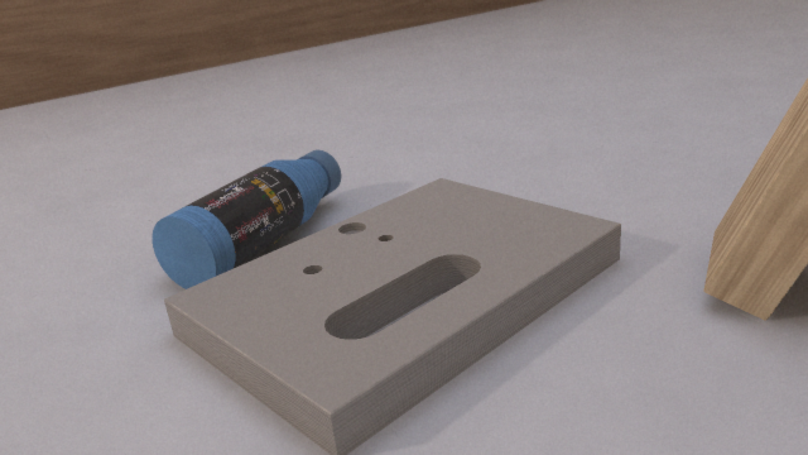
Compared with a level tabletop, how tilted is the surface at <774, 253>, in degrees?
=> 90
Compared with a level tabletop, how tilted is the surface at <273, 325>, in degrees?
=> 0
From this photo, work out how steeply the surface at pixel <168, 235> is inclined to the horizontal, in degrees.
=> 90
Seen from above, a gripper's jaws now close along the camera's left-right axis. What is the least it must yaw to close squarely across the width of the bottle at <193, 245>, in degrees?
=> 30
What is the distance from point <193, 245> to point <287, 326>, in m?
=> 0.09
